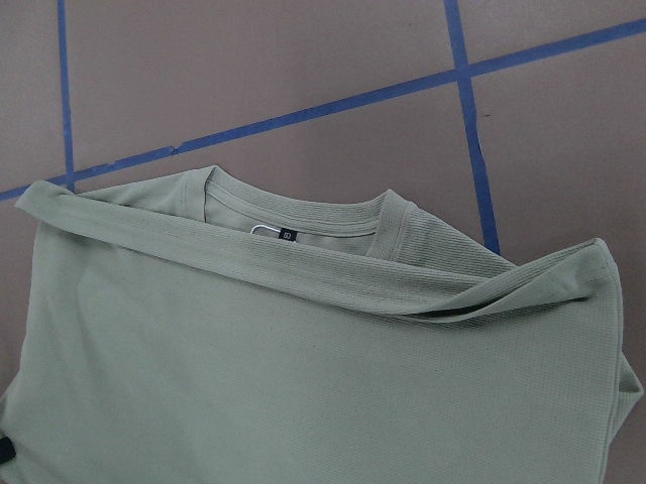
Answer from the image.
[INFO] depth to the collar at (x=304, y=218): 389 millimeters
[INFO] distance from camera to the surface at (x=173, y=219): 429 millimeters
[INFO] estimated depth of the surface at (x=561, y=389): 316 millimeters
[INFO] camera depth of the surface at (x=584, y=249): 311 millimeters
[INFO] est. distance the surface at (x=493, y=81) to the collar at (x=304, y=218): 180 millimeters
